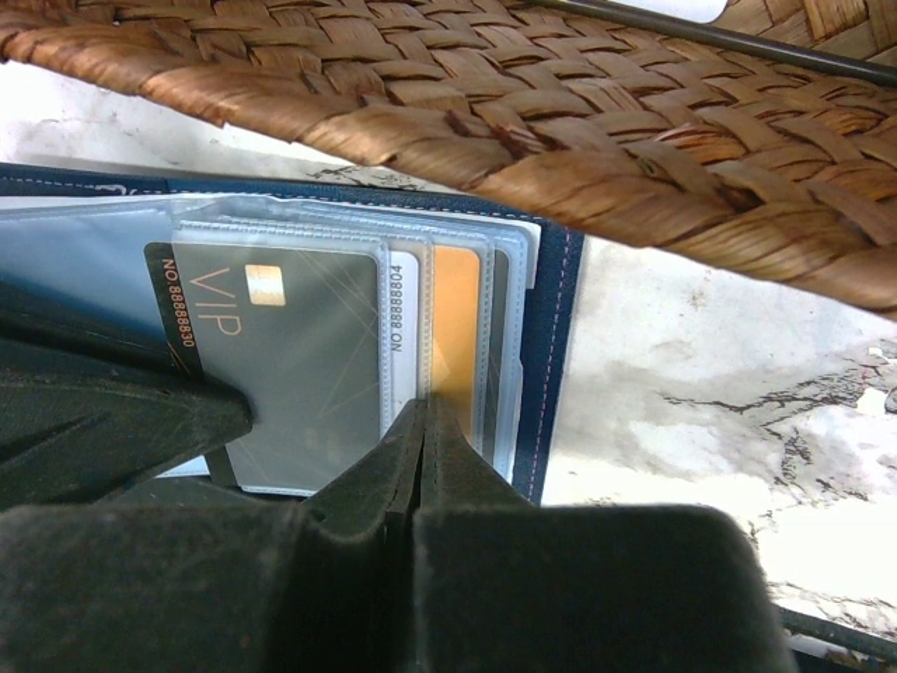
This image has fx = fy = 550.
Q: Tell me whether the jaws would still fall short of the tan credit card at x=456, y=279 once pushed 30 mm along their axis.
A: No
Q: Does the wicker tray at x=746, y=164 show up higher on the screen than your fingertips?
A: Yes.
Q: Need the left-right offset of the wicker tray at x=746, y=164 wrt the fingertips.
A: 1.5 in to the right or so.
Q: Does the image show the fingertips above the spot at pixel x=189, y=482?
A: Yes.
